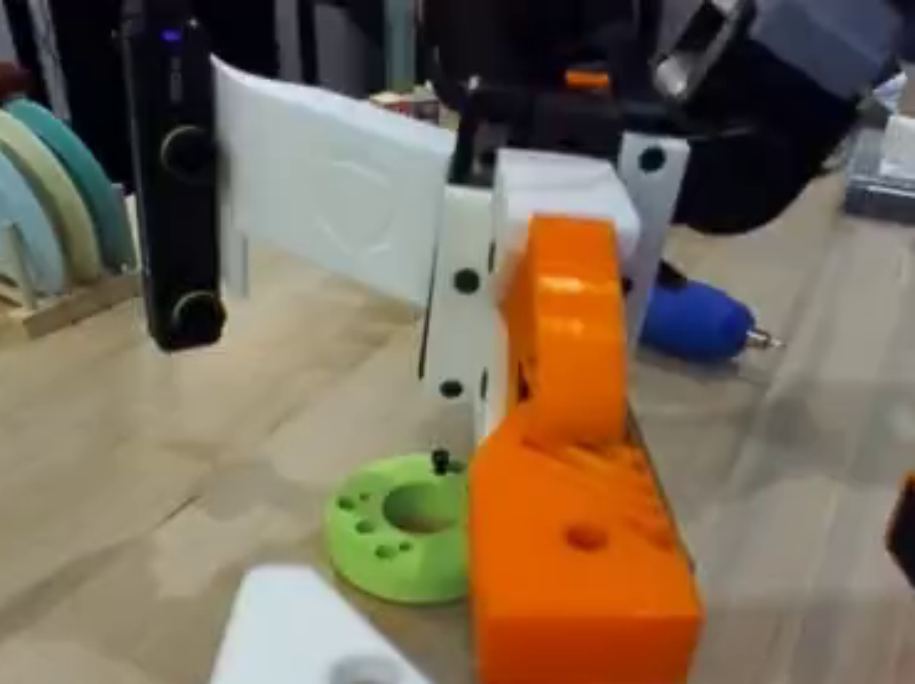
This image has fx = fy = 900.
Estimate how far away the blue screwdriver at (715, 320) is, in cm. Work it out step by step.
Actual size ~ 4.3 cm
Endpoints: (696, 360), (727, 295)
Apparent size = sqrt((727 - 696)**2 + (360 - 295)**2) = 72 px
Depth = focal length * actual size / apparent size = 900 * 4.3 / 72 = 53.8 cm
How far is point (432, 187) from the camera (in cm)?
28.5
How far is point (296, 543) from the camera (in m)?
0.419
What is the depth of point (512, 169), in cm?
23.7
